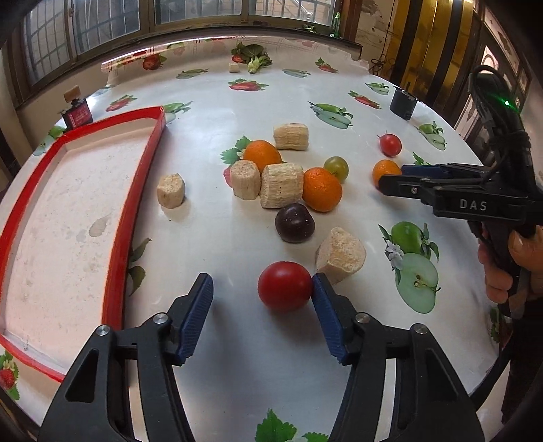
Camera directions only: what left/right, up/down and forward/back move takes the pale chunk at pixel x=341, y=255 to the red tomato at pixel x=284, y=285?
Left: 0.036 metres / down: 0.013 metres / back: 0.013 metres.
Is the red tomato at pixel x=284, y=285 too wide to fit in a gripper that opens to 0.01 metres?
Yes.
